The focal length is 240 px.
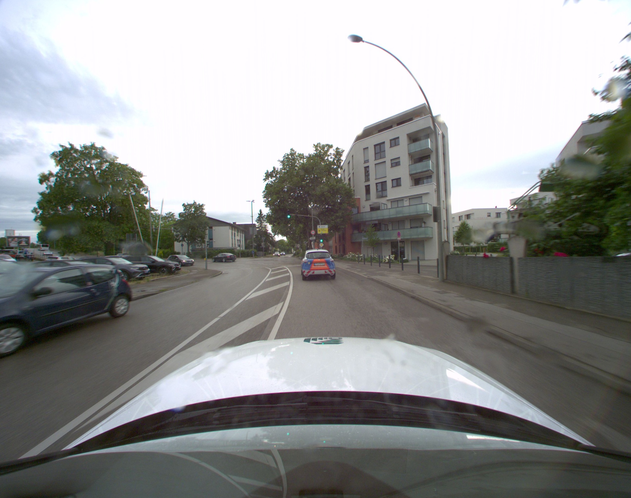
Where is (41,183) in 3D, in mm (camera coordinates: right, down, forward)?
(-31377, -7087, 26550)

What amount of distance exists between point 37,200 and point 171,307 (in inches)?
1277

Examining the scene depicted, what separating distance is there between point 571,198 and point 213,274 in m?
18.6

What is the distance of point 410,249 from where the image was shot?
105ft

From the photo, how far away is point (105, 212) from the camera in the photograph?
3087cm

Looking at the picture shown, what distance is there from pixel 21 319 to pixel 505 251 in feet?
37.8

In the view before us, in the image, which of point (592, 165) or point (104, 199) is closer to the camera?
point (592, 165)

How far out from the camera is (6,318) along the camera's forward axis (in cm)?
400

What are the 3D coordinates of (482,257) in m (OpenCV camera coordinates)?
(5.37, 0.31, 7.82)

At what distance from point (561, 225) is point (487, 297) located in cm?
351

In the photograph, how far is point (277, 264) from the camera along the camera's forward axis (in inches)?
1022

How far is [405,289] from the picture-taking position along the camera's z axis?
7.91m

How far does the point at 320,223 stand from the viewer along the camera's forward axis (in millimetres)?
32317

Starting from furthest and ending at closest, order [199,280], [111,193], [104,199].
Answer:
[111,193] > [104,199] > [199,280]

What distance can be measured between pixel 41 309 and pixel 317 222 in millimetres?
29450

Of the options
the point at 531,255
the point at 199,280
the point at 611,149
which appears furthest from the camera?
the point at 199,280

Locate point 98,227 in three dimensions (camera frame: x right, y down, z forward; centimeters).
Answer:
(-2501, -226, 2662)

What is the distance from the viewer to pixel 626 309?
429 cm

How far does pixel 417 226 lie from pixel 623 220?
27435mm

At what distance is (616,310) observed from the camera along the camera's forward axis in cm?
445

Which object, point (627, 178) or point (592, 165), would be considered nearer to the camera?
point (627, 178)

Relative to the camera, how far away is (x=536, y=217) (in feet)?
22.5

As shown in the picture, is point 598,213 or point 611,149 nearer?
point 611,149
